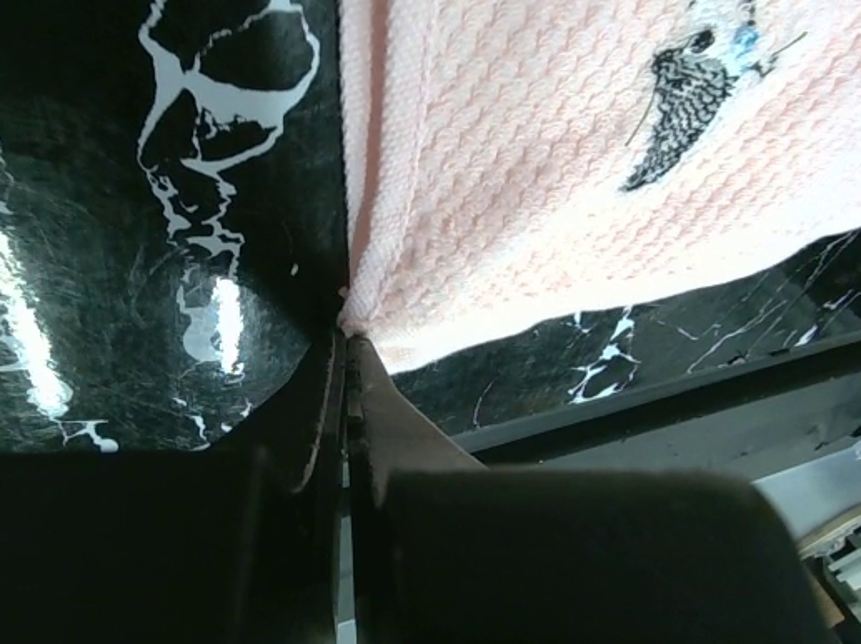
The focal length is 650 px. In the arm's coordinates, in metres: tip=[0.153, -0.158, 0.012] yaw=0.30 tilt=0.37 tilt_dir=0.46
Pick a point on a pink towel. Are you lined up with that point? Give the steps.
Pink towel: at (543, 14)
Spot straight below the gripper: (343, 344)
Offset right in the picture ≈ 0.034 m
Offset up in the picture ≈ 0.074 m
Picture right, in the arm's axes = (cos(yaw), sin(yaw)) = (cos(0.30), sin(0.30)) = (0.955, 0.296)
Picture up, in the arm's axes = (-sin(yaw), cos(yaw)) = (-0.296, 0.955)
Move = offset right × picture right + offset up × picture up = 0.034 × (0.955, 0.296) + 0.074 × (-0.296, 0.955) = (0.011, 0.081) m
Goal = tip + move = (0.153, -0.158) + (0.011, 0.081) = (0.164, -0.077) m
Distance to move = √(0.011² + 0.081²) = 0.082 m
Lined up (within 0.02 m)? 0.082 ≥ 0.02, so no
